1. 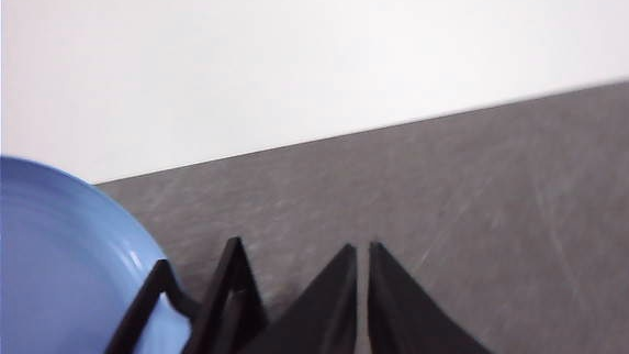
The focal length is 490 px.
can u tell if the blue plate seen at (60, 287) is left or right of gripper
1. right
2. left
2.
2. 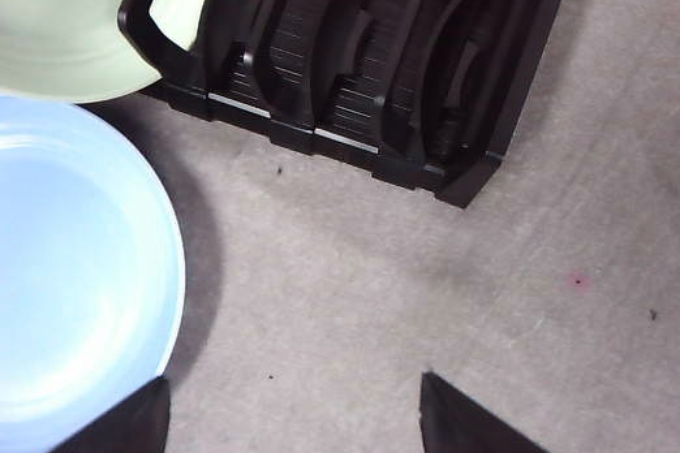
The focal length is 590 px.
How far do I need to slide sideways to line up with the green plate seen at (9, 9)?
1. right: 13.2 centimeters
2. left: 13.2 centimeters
2.
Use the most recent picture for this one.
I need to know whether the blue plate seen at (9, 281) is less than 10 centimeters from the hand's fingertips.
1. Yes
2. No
2.
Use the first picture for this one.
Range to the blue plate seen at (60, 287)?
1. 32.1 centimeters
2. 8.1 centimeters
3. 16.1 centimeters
1.
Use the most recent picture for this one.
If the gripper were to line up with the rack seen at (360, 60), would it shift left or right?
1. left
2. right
2.
